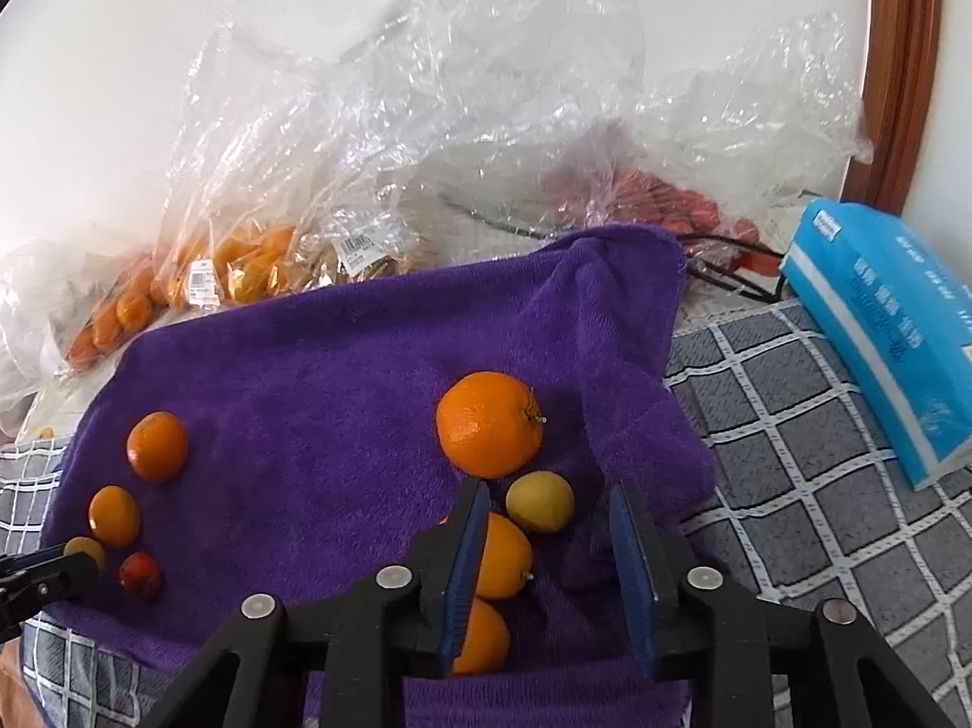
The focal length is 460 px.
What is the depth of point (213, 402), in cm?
22.6
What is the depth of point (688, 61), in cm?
30.4
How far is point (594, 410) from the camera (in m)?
0.186
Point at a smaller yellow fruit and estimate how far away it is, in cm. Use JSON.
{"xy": [538, 500], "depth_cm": 15.9}
